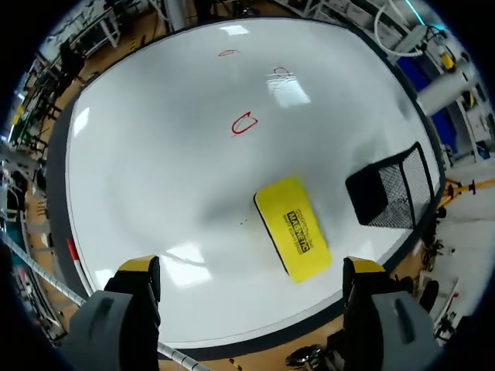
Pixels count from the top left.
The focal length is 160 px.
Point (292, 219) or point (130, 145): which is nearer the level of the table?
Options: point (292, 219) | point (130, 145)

point (130, 145)

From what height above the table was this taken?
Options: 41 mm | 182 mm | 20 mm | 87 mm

182 mm

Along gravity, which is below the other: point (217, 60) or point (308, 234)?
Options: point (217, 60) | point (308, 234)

point (217, 60)

